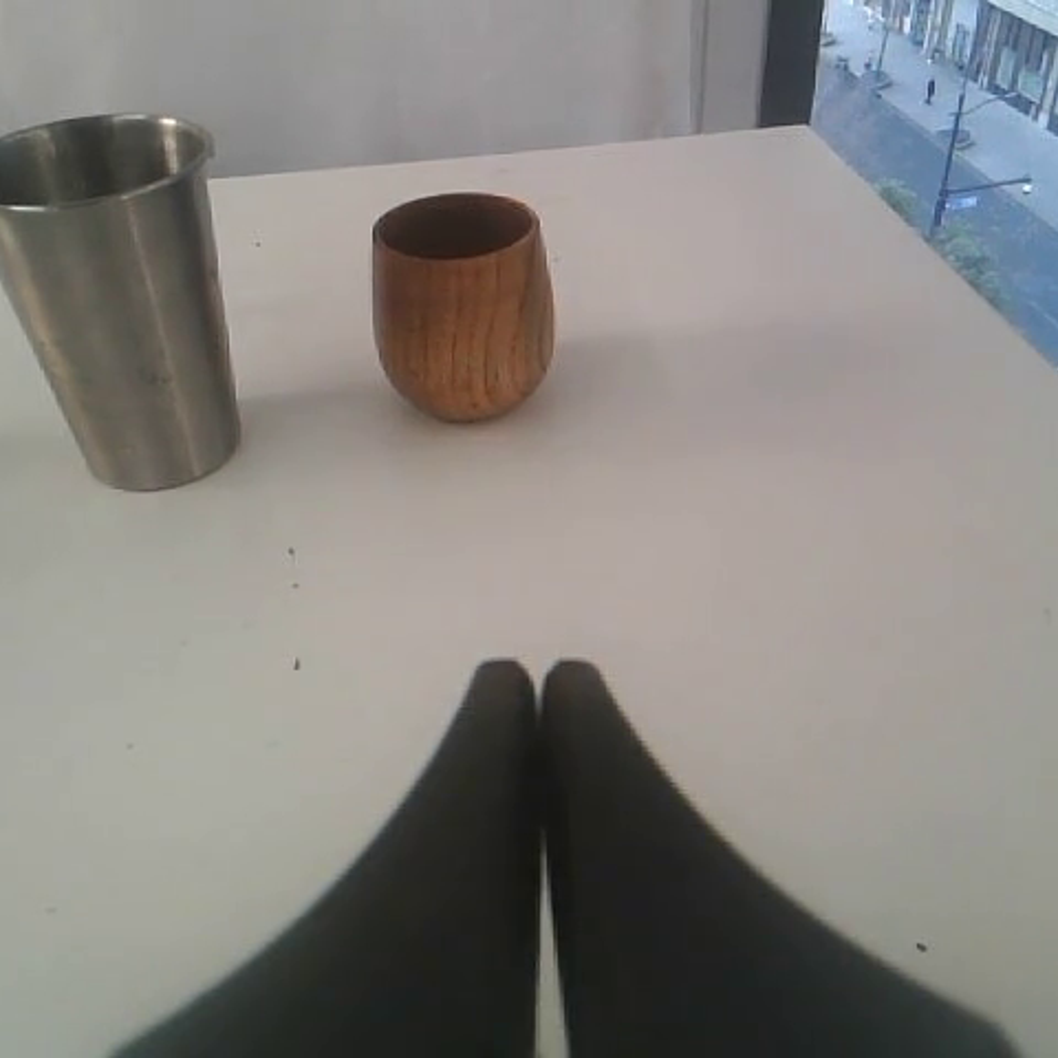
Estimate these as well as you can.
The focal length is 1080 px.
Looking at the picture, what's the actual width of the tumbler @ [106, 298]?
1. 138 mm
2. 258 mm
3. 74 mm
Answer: 3. 74 mm
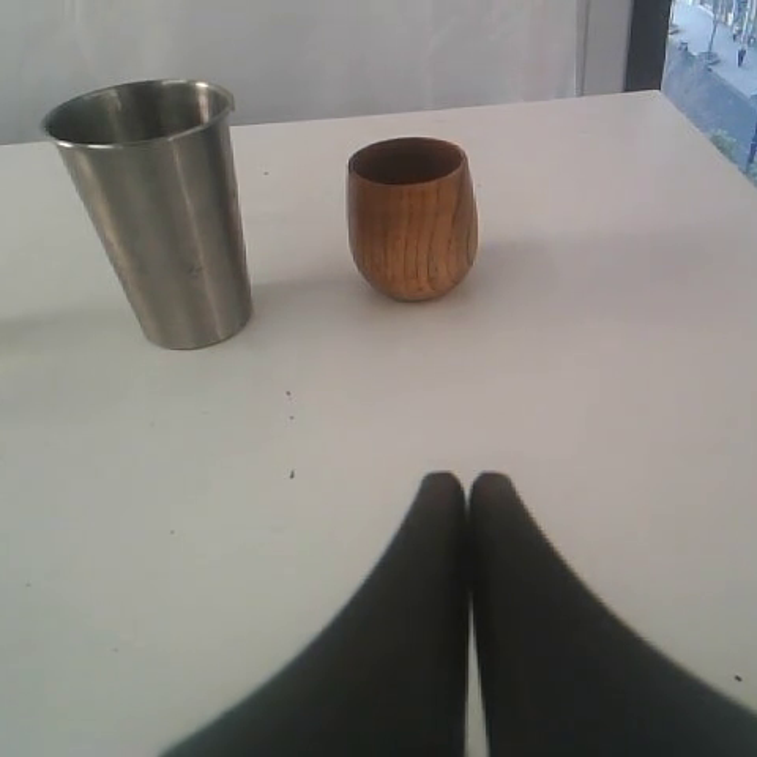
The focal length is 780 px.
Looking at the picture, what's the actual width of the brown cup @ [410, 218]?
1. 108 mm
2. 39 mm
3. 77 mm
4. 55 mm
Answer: 3. 77 mm
